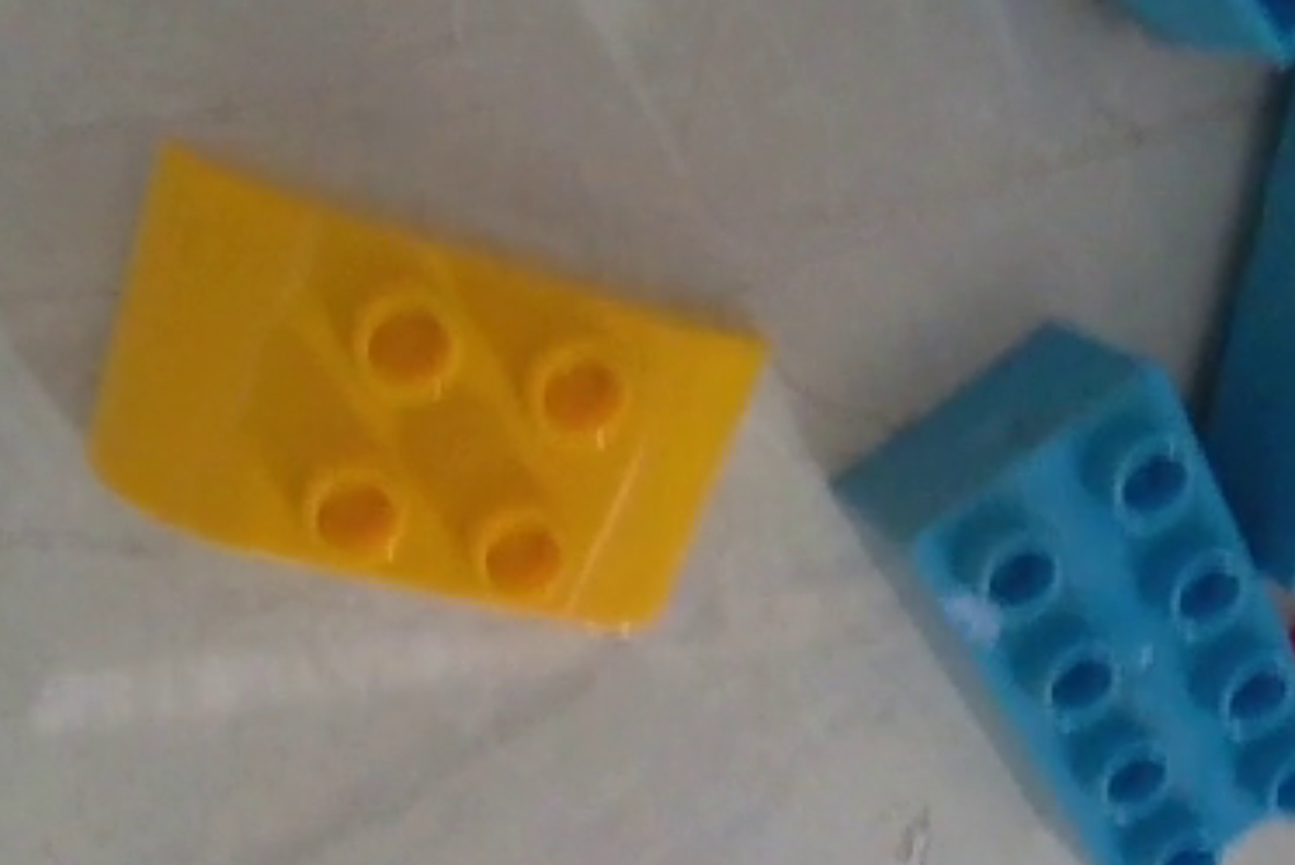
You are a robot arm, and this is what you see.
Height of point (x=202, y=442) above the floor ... 16 millimeters
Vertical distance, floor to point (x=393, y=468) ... 20 millimeters
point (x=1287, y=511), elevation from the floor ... 21 millimeters
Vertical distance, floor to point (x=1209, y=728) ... 22 millimeters
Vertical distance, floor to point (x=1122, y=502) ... 23 millimeters
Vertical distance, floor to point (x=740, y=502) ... 0 millimeters
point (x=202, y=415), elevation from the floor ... 16 millimeters
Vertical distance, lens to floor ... 135 millimeters
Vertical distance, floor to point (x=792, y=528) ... 0 millimeters
